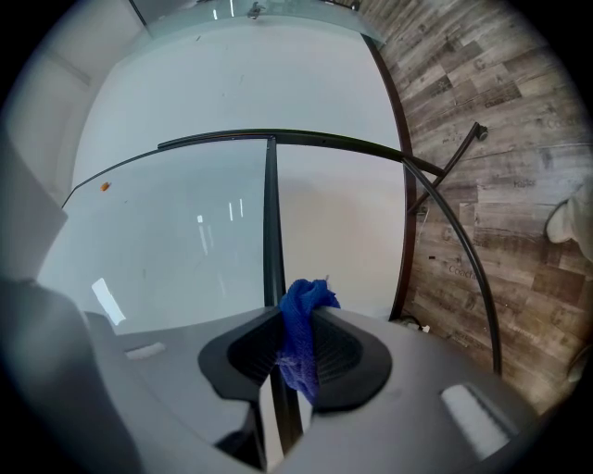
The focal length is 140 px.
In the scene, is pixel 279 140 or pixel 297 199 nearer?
pixel 279 140

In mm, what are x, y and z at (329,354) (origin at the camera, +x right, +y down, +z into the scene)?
(23, 78, 75)

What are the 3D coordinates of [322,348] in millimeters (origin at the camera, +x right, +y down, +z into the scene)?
(20, 79, 83)

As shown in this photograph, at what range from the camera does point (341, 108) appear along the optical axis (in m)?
0.55

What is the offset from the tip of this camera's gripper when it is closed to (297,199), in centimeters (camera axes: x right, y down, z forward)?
(2.0, -20.7, 46.3)

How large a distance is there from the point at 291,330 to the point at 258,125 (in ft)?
2.41

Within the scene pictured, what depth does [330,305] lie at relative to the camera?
105mm

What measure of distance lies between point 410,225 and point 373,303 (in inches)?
19.54

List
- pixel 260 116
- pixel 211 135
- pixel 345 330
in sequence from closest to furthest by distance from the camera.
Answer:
1. pixel 345 330
2. pixel 211 135
3. pixel 260 116

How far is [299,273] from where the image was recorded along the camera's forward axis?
23.91 inches

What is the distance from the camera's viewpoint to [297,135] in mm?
320

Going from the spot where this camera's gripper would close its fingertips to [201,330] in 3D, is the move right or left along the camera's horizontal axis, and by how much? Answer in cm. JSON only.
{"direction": "left", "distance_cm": 4.3}

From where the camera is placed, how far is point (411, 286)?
702 mm

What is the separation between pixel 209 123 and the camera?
18.99 inches

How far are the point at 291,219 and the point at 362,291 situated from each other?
0.53m

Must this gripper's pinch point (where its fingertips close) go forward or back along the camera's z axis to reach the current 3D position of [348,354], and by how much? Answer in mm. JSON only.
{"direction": "back", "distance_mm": 47}

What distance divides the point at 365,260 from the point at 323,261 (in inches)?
8.81

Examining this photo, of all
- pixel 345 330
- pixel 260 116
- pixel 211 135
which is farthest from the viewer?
pixel 260 116

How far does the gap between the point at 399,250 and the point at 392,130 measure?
70.5 centimetres

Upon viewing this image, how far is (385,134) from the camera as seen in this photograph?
0.60 m

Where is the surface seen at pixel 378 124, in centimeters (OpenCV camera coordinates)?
(46.6, -62.6, 59.0)

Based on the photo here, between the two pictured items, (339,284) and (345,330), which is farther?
(339,284)

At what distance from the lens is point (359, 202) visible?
2.003ft

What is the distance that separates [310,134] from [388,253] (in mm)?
679

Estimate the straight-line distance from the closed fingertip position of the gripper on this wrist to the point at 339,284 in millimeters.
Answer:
611

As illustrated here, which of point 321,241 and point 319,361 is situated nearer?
point 319,361

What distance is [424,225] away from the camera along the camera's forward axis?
622 mm
